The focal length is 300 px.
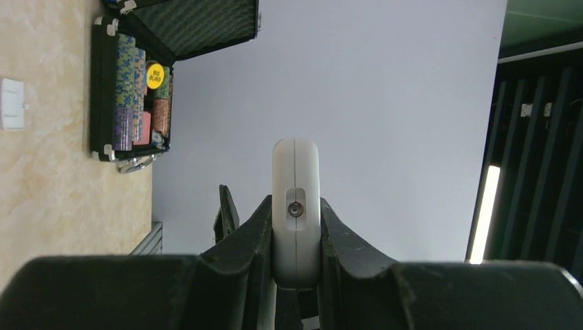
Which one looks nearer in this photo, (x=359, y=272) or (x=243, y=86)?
(x=359, y=272)

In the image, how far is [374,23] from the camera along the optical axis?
794 mm

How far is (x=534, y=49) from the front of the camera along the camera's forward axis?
1.844 metres

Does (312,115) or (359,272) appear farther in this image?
(312,115)

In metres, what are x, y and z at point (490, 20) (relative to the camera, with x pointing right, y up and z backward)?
(0.554, 0.413, -0.837)

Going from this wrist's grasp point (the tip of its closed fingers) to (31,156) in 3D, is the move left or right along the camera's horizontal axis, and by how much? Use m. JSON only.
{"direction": "left", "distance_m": 0.291}

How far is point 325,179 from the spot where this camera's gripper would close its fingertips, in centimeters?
69.4

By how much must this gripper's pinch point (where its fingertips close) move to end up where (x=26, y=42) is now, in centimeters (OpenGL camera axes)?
(-28.0, 14.6, -15.6)

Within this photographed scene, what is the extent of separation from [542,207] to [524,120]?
612mm

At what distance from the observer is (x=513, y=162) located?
2093mm

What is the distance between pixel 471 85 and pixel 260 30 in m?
0.621

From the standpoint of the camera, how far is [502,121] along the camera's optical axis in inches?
86.97

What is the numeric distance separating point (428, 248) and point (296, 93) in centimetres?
62.2

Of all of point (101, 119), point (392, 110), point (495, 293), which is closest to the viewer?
point (495, 293)

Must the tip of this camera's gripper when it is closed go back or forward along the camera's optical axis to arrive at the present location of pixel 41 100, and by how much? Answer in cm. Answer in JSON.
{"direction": "forward", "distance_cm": 18.2}

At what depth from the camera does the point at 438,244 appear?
921mm

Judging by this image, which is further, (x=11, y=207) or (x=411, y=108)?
(x=411, y=108)

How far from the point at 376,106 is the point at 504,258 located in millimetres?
1982

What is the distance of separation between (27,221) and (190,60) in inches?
20.84

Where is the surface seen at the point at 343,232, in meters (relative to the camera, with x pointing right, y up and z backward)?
(0.015, -0.022, -0.097)

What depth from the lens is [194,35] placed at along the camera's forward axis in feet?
1.974

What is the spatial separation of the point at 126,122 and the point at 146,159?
0.618ft

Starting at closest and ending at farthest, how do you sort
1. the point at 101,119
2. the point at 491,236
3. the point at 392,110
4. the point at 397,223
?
the point at 101,119, the point at 392,110, the point at 397,223, the point at 491,236

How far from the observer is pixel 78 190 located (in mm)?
413

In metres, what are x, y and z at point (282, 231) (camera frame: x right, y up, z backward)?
(-0.004, -0.022, -0.099)

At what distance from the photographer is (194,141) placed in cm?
77.1

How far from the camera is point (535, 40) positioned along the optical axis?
1.828 m
